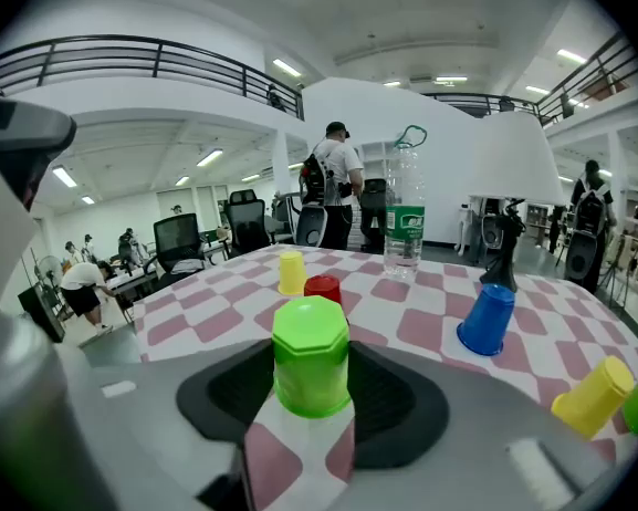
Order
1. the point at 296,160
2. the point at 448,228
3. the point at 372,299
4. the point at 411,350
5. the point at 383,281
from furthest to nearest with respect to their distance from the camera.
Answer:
1. the point at 296,160
2. the point at 448,228
3. the point at 383,281
4. the point at 372,299
5. the point at 411,350

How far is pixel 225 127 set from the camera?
232.1 cm

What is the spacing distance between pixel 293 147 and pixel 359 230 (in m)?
3.02

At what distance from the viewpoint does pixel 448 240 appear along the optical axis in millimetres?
2434

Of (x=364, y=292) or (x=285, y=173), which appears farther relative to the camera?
(x=285, y=173)

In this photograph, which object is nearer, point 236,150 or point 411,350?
point 411,350

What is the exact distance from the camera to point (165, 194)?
405.5 centimetres

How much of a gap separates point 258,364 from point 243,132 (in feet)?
12.85

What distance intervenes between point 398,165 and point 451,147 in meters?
2.93

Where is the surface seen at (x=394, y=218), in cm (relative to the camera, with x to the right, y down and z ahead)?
(15.5, -7.7, 32.5)

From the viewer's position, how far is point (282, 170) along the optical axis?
8.960ft

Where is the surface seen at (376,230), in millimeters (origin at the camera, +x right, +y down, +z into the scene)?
(772, -336, 2176)

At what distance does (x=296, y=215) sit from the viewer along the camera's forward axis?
2.40 metres

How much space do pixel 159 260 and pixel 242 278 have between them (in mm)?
1489

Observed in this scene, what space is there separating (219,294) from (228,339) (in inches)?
6.03

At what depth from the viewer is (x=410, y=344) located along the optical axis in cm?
18.3

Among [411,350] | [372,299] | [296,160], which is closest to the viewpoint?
[411,350]

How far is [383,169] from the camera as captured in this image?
8.370ft

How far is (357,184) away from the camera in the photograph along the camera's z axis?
130.7 centimetres

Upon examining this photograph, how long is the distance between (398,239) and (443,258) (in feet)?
7.91

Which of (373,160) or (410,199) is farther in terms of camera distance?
(373,160)

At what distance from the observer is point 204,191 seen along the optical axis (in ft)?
15.55

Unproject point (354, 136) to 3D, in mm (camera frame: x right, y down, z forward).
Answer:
(641, -2113, 2600)
